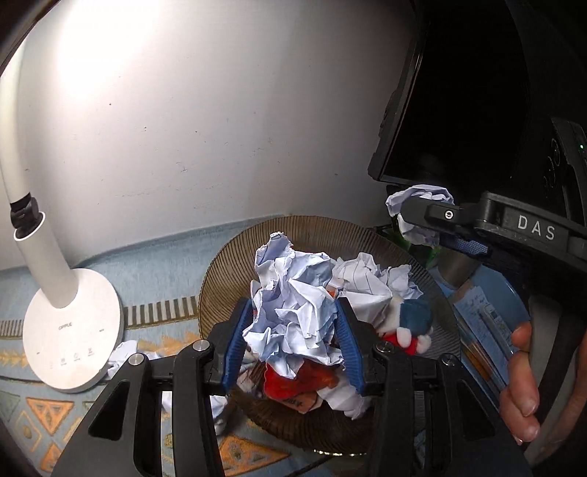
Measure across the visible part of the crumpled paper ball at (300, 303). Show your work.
Physical size ≈ 4.1 cm
Endpoints: (253, 308), (334, 301)
Apparent size = √((334 − 253)² + (308 − 301)²) = 81 px
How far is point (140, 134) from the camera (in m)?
0.17
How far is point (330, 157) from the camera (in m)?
0.30
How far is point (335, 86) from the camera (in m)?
0.23
